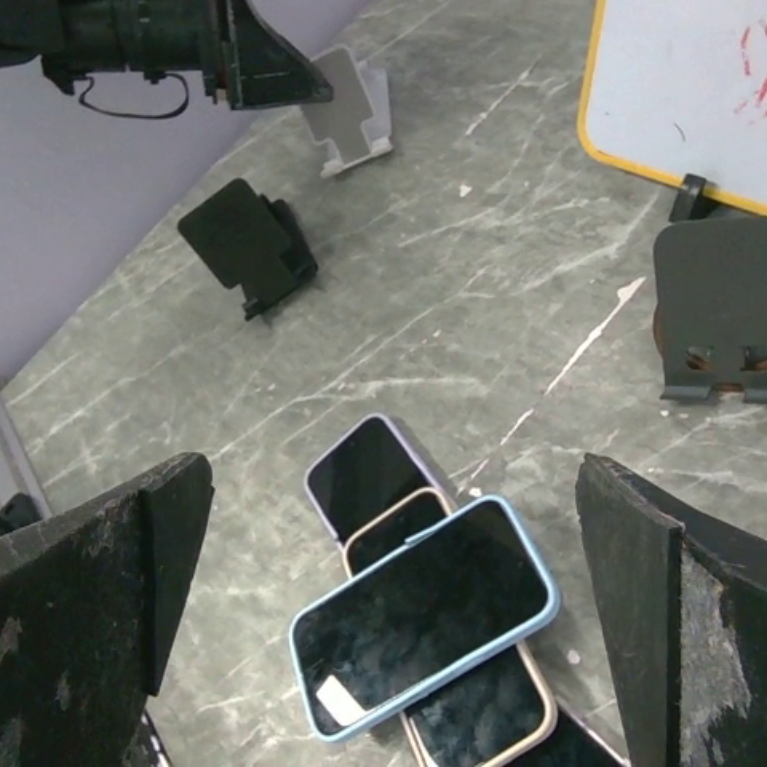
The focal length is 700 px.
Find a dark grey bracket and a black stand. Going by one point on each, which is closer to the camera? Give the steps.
Dark grey bracket: at (729, 299), depth ~ 36.0 cm
Black stand: at (240, 230), depth ~ 55.2 cm
Compare the depths: 36.0 < 55.2
Answer: dark grey bracket
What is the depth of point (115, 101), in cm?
68.8
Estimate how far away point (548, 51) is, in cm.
59.9
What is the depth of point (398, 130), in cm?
64.0
